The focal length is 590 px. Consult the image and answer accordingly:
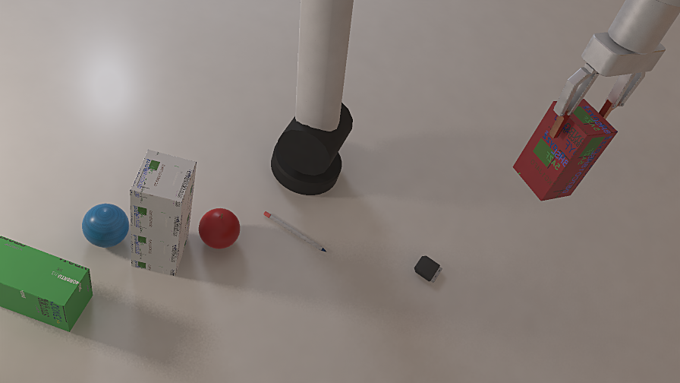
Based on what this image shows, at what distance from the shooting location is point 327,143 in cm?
97.9

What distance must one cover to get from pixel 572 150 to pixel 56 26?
3.240ft

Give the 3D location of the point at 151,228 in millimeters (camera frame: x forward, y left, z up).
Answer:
(817, 261, -51)

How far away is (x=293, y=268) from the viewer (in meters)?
0.97

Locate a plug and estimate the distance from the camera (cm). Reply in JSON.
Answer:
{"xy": [428, 268], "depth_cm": 102.9}

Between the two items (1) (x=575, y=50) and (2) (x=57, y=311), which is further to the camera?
(1) (x=575, y=50)

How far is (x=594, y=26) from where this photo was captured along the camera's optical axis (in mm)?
1741

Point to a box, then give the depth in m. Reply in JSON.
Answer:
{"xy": [161, 211], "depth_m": 0.784}

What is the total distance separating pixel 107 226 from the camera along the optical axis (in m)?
0.86

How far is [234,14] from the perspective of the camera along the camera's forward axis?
52.67 inches

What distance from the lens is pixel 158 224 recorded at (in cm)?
80.8

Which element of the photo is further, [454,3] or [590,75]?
[454,3]

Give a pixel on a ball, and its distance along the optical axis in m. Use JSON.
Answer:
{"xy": [105, 225], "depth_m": 0.864}

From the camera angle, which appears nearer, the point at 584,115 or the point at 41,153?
the point at 584,115

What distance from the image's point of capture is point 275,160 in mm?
1062

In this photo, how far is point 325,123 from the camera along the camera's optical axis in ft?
3.19

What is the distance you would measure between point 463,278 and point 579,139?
0.35 m

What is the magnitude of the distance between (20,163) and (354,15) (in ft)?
2.75

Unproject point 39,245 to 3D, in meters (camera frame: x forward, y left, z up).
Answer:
(0.884, 0.451, -0.080)

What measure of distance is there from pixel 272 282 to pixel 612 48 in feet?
1.94
